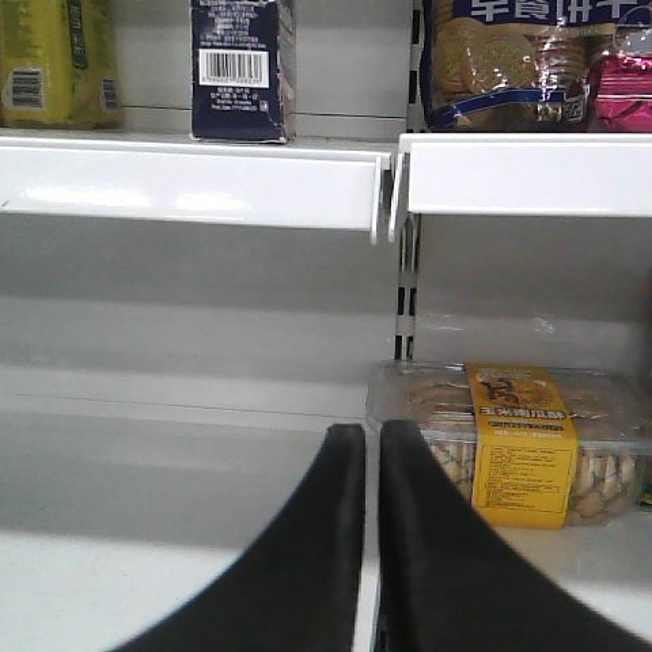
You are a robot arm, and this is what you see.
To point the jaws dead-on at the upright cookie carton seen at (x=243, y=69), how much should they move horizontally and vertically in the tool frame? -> left: 0.054 metres, up: 0.060 metres
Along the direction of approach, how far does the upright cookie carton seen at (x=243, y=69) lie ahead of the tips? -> about 0.220 metres
